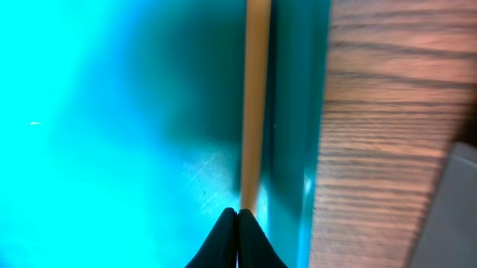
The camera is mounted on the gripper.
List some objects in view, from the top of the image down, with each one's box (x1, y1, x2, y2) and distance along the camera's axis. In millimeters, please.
wooden stick: [241, 0, 271, 214], 76 mm
blue plastic tray: [0, 0, 329, 268], 104 mm

